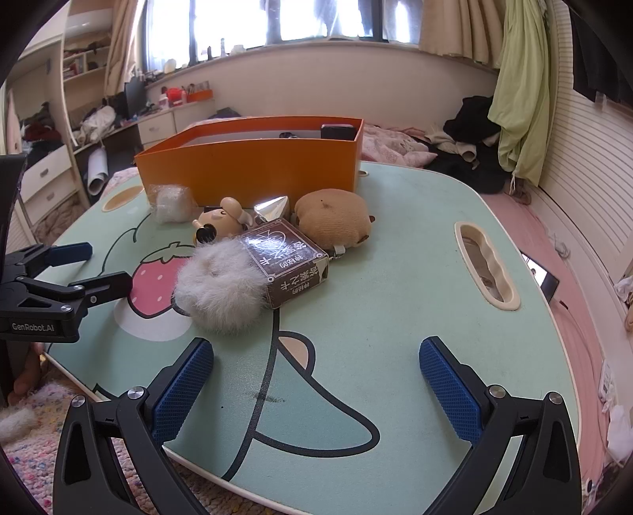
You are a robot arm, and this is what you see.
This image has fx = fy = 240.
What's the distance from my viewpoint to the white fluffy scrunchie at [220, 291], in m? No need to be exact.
0.11m.
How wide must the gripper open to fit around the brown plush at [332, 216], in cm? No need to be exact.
5cm.
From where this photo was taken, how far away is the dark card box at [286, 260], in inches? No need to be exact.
5in.
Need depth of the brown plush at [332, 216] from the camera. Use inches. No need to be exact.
6in.
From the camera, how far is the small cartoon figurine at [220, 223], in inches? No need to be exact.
6in.
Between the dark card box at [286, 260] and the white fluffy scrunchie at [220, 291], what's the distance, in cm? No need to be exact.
4cm.
